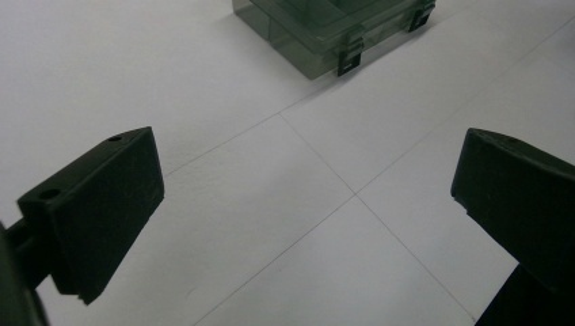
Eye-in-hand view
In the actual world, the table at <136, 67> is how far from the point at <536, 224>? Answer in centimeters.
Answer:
28.8 cm
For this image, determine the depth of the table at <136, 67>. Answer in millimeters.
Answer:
259 mm
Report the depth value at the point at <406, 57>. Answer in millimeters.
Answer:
306 mm
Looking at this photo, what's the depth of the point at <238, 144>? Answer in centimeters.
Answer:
23.0 cm
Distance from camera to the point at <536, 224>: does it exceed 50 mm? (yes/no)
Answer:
yes
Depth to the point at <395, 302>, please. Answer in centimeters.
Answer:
18.4 cm
